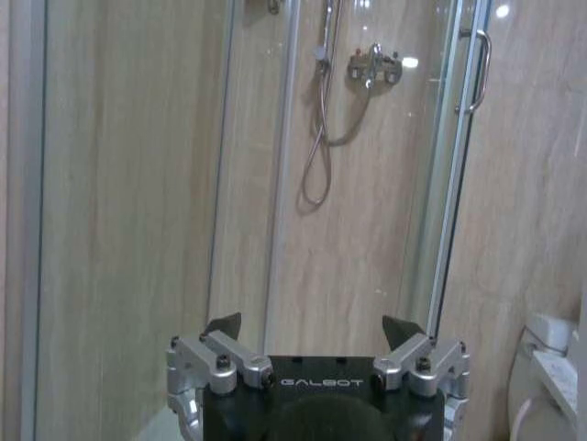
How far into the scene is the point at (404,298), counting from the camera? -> 120.8 cm.
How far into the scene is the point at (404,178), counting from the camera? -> 119.3 cm.
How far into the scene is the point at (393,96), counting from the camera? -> 118.9 cm.
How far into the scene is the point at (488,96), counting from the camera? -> 110.2 cm.
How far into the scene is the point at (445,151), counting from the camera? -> 79.9 cm.
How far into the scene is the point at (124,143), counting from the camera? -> 60.0 cm.
